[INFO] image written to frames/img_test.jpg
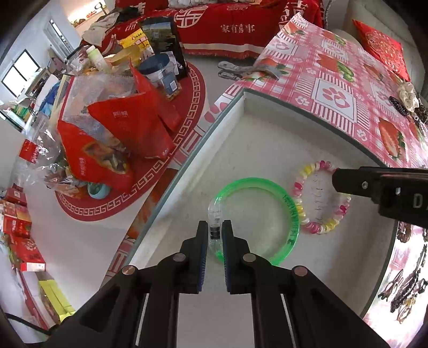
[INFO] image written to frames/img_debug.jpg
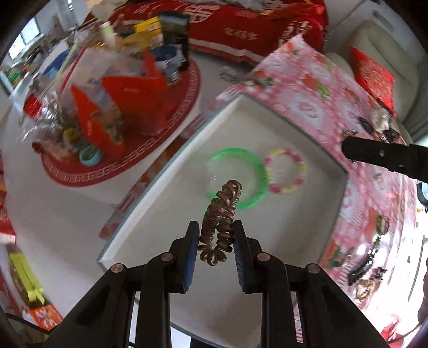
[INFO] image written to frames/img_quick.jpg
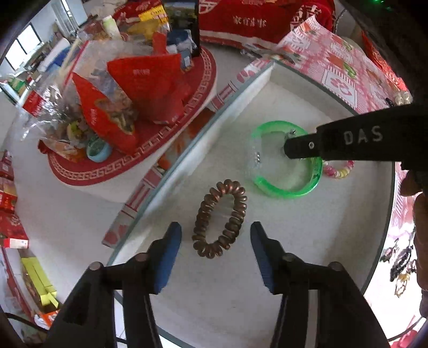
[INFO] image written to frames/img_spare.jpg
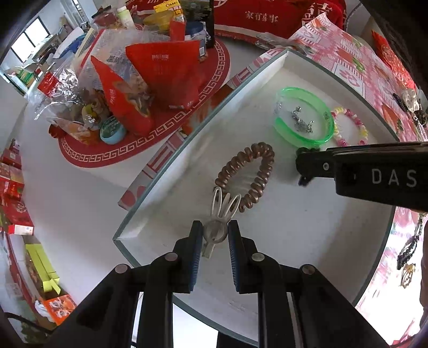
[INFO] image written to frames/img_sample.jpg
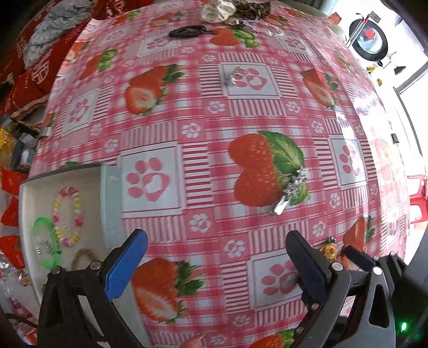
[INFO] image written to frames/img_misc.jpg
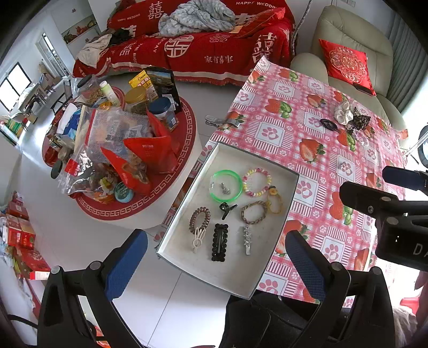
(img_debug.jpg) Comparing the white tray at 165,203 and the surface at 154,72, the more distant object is the surface at 154,72.
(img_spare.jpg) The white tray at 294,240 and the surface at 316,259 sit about 3.4 cm from each other.
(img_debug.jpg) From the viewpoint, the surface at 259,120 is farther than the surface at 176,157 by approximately 6.0 cm.
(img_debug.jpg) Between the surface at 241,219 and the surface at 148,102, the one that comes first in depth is the surface at 241,219.
